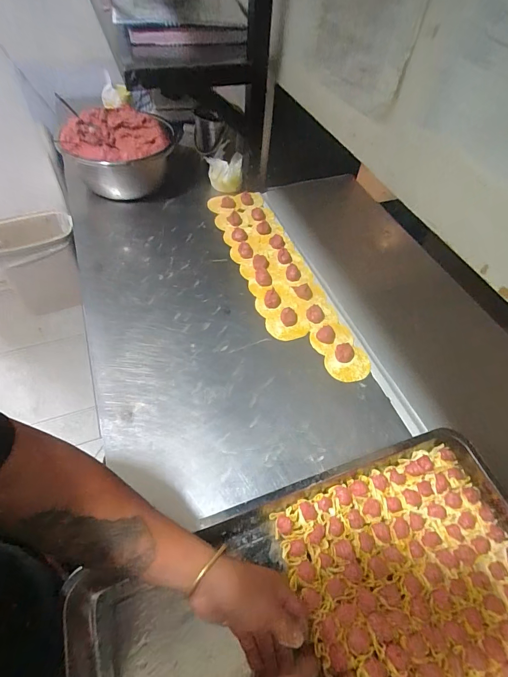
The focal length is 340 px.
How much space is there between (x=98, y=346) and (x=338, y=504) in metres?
0.486

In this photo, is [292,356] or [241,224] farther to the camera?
[241,224]

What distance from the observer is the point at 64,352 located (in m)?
1.640

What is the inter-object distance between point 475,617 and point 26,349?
184.5 centimetres

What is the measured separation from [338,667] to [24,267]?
1700 millimetres

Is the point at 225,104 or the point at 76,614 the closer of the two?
the point at 76,614

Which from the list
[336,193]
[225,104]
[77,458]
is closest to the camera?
[77,458]

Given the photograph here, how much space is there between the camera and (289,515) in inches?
18.51

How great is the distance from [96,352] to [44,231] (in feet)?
3.754

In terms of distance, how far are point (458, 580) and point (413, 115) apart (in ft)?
2.117

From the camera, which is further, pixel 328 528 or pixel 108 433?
pixel 108 433

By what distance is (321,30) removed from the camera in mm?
613

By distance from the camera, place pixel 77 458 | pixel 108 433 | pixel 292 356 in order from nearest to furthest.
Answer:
pixel 77 458
pixel 108 433
pixel 292 356

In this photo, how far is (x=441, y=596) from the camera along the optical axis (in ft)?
1.404

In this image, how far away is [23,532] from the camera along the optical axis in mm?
312

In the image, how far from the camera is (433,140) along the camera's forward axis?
528 mm

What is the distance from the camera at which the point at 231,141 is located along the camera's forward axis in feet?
3.028

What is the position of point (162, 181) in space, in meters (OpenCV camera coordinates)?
(-0.230, -0.393, 0.865)

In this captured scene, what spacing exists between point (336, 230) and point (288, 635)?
1.051m

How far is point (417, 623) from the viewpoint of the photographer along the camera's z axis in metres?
0.411

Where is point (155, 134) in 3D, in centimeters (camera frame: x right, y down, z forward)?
(-23.8, -49.4, 83.5)

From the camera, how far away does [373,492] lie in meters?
0.493

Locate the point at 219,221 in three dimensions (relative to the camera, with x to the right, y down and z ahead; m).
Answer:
(-0.086, -0.291, 0.860)
